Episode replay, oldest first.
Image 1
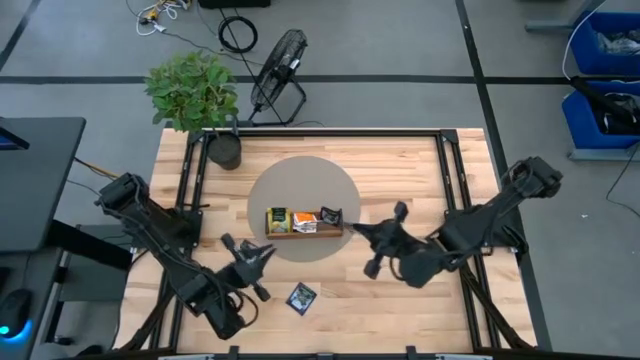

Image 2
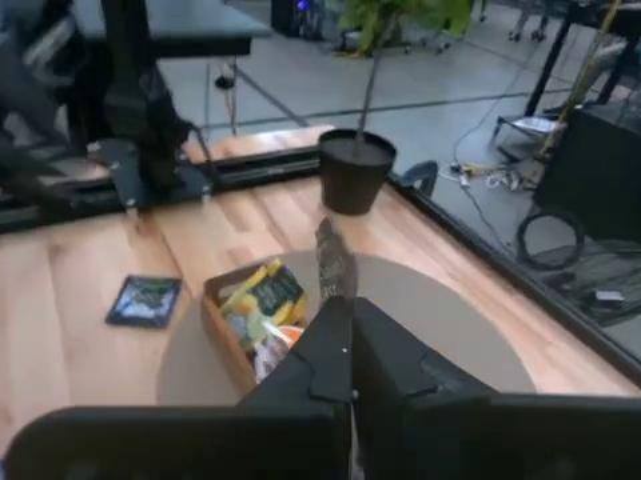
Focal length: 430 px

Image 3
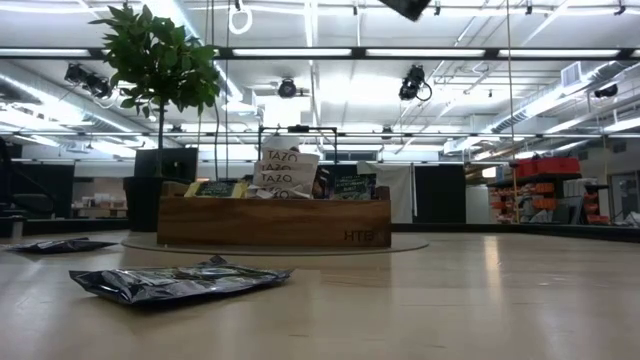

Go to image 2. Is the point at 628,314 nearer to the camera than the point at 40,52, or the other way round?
the point at 40,52
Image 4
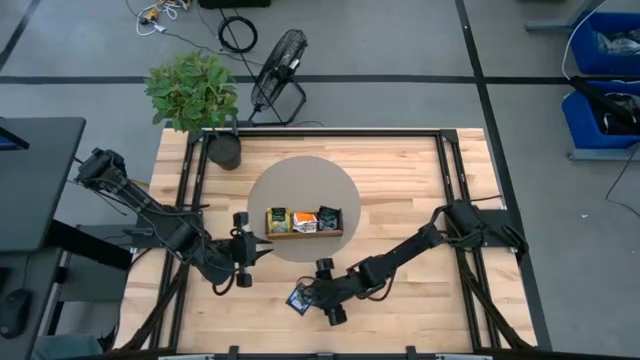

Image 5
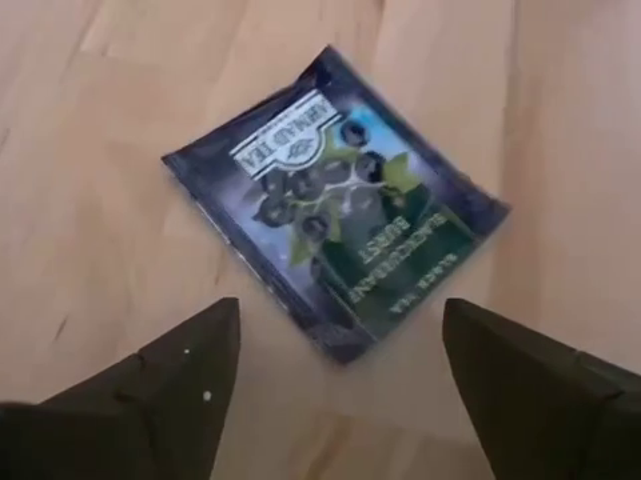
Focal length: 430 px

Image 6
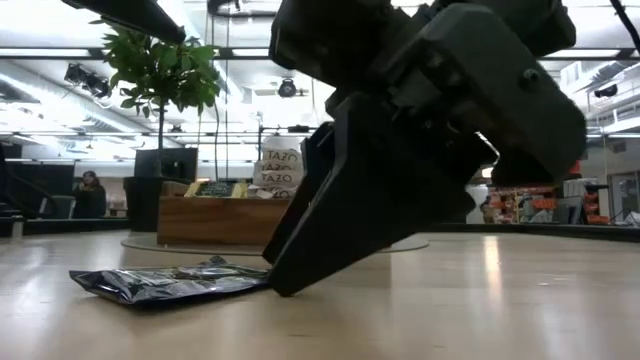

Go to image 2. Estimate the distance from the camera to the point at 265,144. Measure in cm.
around 82 cm
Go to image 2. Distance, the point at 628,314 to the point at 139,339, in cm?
around 145 cm
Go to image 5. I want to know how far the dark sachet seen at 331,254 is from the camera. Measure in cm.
around 12 cm
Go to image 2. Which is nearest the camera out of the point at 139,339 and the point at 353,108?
the point at 139,339
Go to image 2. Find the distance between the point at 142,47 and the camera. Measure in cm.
around 48 cm
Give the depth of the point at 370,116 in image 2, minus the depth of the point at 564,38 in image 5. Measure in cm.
319 cm
